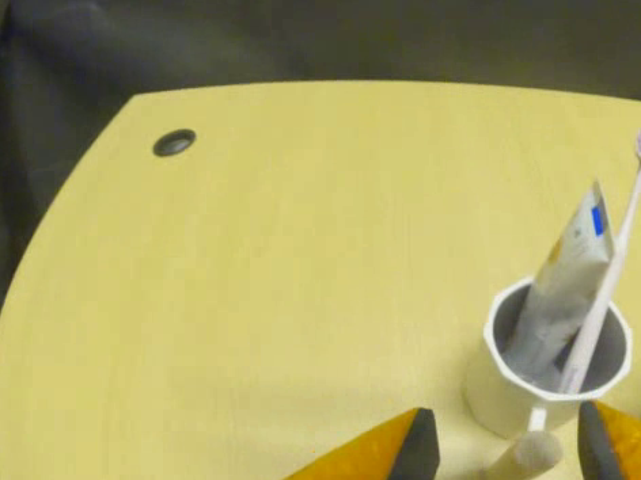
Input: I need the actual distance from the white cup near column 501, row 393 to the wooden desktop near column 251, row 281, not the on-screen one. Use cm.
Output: 23.0
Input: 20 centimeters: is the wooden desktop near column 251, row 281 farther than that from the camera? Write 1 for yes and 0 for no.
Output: 1
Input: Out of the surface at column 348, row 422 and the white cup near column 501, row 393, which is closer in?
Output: white cup near column 501, row 393
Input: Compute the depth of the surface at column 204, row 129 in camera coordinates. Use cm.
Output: 54.1
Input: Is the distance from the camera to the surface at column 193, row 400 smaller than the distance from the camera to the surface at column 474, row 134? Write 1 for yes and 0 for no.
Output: 1
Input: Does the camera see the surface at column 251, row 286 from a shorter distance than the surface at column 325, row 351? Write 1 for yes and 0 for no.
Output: 0
